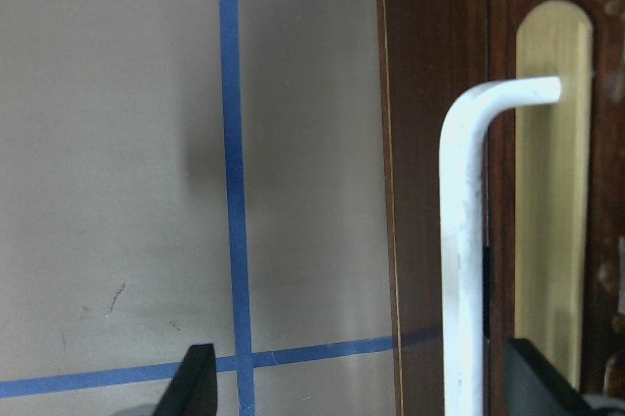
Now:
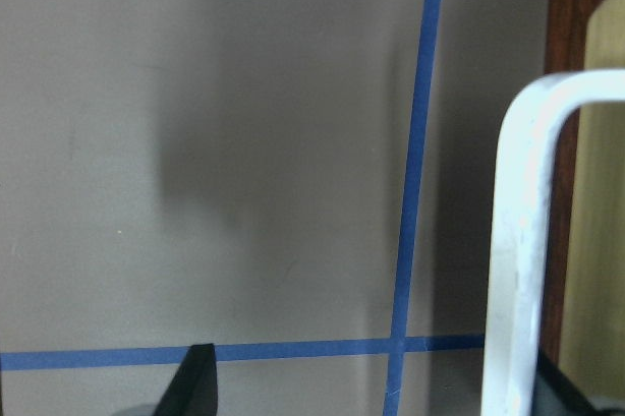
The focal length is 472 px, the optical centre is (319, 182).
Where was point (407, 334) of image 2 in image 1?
[253, 350]
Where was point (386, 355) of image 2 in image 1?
[234, 372]
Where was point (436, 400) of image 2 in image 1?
[294, 411]
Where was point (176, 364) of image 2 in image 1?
[15, 398]
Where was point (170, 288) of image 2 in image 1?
out of view
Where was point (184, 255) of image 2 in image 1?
[5, 294]
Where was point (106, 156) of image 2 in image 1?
out of view
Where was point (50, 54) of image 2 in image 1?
out of view
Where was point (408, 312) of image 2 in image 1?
[251, 329]
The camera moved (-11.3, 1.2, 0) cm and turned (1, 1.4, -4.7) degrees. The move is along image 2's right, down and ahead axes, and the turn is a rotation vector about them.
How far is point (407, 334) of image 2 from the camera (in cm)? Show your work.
Same point in image 1: (253, 350)
Lens distortion: small
With the camera's turn undone = (253, 350) rotated by (-1, -1.4, 4.7) degrees = (227, 354)
Disparity in x = 227 − 407 = -180 px
Pixels from centre = 227 − 319 = -92 px
Depth = (focal length × move right − pixels from centre × move ahead) ÷ disparity = (472 × (-11.3) − (-92) × 0) ÷ (-180) = (-5333.6 − 0) ÷ (-180) = -5333.6 ÷ (-180) = 29.6 cm
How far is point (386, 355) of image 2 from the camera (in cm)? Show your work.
Same point in image 1: (234, 372)
Lens distortion: small
With the camera's turn undone = (234, 372) rotated by (-1, -1.4, 4.7) degrees = (206, 374)
Disparity in x = 206 − 386 = -180 px
Pixels from centre = 206 − 319 = -113 px
Depth = (focal length × move right − pixels from centre × move ahead) ÷ disparity = (472 × (-11.3) − (-113) × 0) ÷ (-180) = (-5333.6 − 0) ÷ (-180) = -5333.6 ÷ (-180) = 29.6 cm
